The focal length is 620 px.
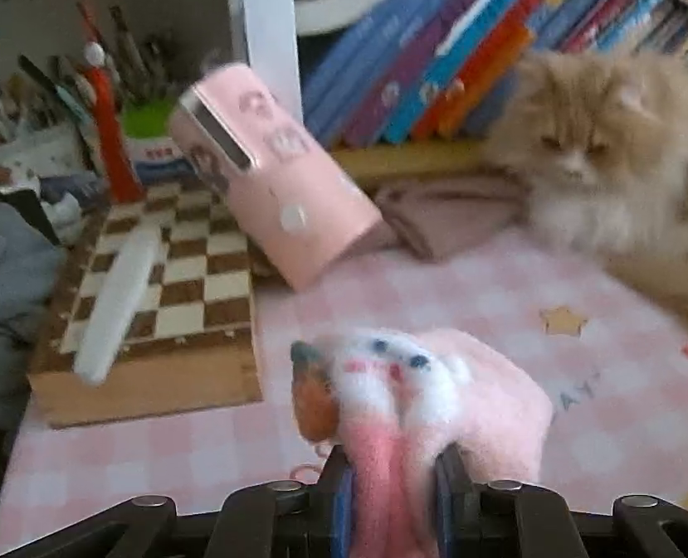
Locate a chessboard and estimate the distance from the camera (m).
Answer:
[157,283], 0.412 m

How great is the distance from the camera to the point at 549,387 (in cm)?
36.8

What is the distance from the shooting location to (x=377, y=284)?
0.478 meters

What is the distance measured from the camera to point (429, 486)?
0.414 ft

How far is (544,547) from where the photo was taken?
76 mm

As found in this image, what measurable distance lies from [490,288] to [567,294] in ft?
0.197

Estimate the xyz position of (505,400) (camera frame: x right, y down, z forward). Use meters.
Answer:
(0.044, 0.033, 0.164)

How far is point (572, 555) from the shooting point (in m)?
0.073

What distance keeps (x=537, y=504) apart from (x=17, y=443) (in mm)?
363

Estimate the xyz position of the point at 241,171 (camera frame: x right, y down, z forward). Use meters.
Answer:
(-0.072, -0.075, 0.425)

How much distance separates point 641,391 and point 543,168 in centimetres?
22.7

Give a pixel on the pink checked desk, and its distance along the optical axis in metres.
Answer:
[605, 333], 0.407 metres

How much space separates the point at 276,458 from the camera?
33.6cm

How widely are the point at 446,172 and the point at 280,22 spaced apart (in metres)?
0.215

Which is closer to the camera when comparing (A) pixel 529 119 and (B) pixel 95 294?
(B) pixel 95 294

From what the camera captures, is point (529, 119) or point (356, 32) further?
point (356, 32)

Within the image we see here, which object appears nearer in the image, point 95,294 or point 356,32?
point 95,294

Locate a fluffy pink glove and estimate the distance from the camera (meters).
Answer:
[397, 466], 0.131 meters

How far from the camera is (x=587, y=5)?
1.881 feet

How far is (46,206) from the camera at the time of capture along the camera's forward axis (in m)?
0.600
